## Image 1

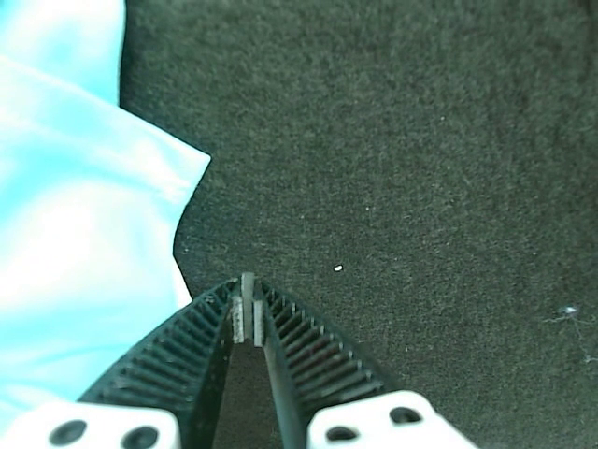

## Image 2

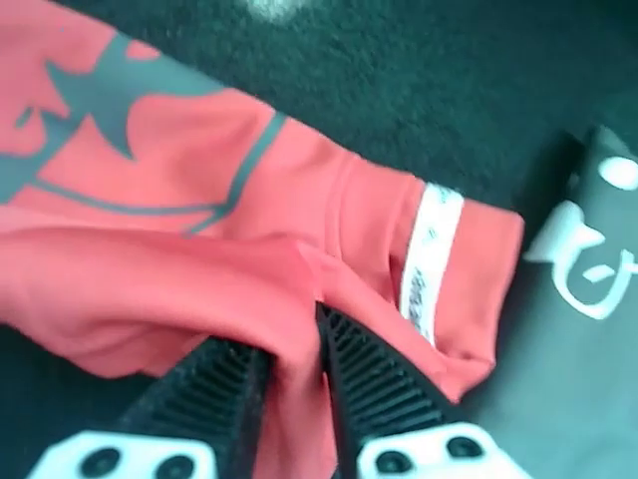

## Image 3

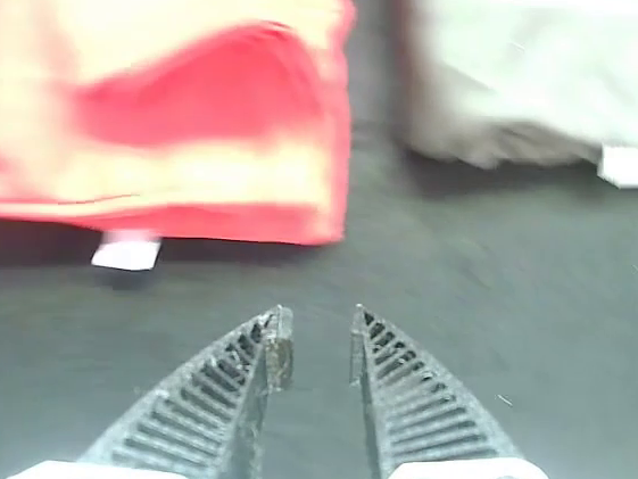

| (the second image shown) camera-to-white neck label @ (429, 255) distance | 141 mm |
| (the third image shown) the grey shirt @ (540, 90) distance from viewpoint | 192 mm |
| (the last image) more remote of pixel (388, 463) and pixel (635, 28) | Pixel (635, 28) |
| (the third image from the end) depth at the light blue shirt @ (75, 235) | 147 mm |
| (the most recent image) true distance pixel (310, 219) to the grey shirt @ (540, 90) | 99 mm |
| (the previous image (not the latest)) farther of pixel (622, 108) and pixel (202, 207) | Pixel (622, 108) |
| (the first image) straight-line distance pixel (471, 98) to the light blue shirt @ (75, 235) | 151 mm |
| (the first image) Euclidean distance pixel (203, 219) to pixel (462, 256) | 109 mm |
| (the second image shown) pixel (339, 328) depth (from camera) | 115 mm |
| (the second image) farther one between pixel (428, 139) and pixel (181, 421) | Pixel (428, 139) |
